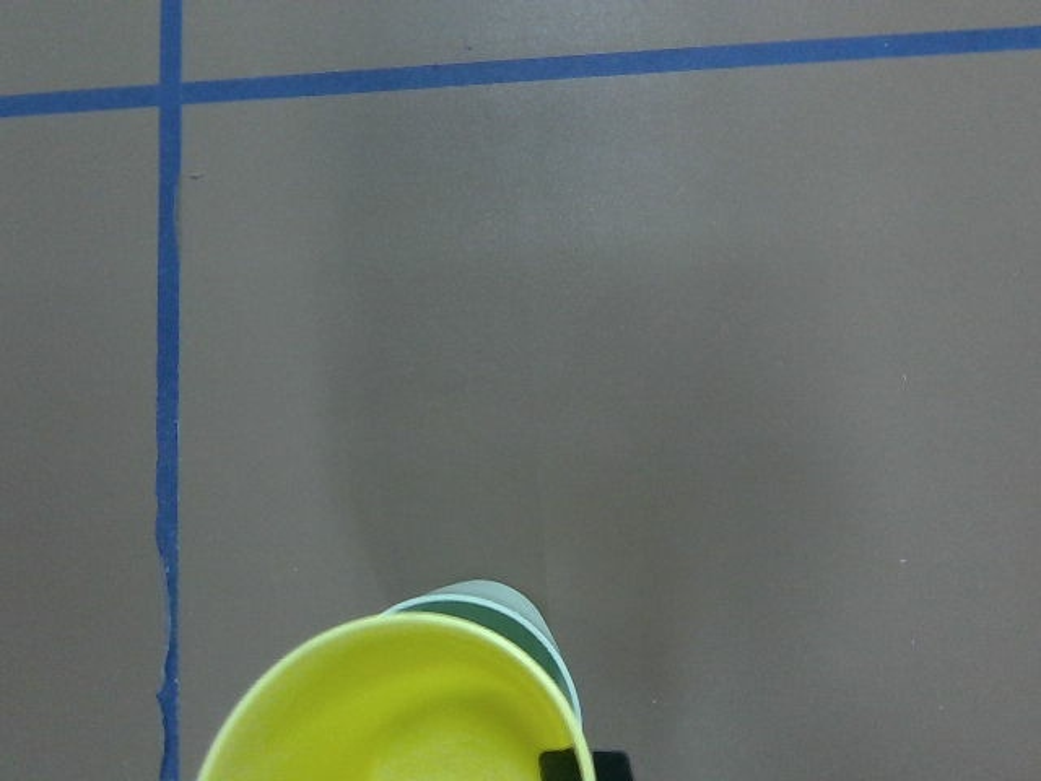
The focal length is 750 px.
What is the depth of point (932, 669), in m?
0.296
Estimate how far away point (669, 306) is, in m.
0.313
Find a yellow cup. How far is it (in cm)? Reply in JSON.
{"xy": [392, 695], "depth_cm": 19.7}
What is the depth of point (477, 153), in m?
0.322
